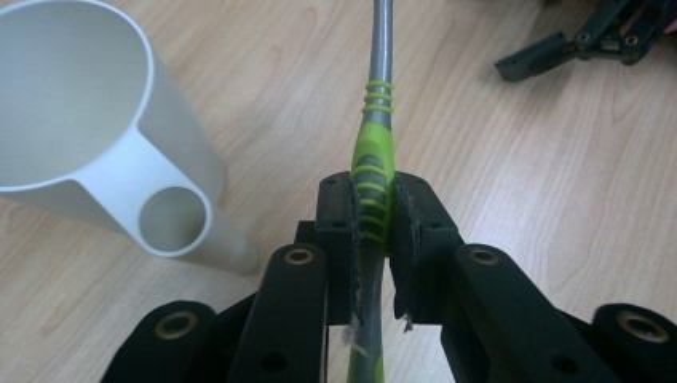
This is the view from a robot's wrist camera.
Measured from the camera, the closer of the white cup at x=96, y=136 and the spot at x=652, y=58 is the white cup at x=96, y=136.
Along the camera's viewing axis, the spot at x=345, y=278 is 78 mm out.
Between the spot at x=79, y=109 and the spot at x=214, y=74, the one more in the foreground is the spot at x=79, y=109.
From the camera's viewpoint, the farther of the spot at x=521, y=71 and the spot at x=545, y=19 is the spot at x=545, y=19.
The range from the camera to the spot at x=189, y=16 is 244 mm.
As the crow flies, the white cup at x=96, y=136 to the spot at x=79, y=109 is 20 mm.
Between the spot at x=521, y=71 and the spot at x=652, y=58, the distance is 116 mm.
